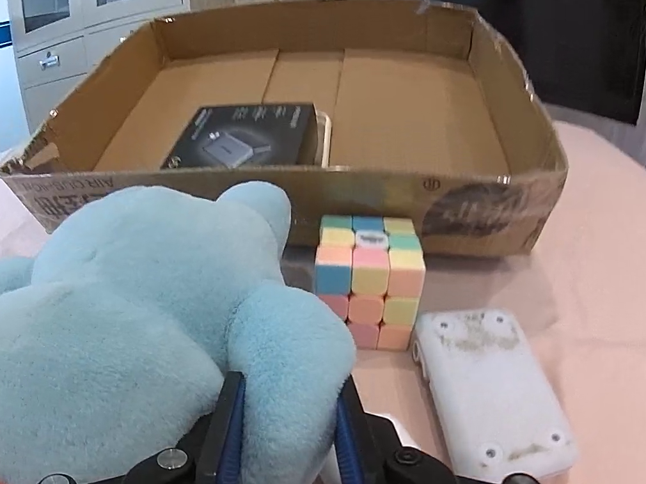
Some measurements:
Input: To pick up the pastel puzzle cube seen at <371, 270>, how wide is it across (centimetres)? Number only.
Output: 5.7
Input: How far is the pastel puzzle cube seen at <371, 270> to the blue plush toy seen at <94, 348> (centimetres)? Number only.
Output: 14.0
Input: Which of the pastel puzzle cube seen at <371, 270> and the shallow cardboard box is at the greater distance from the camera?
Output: shallow cardboard box
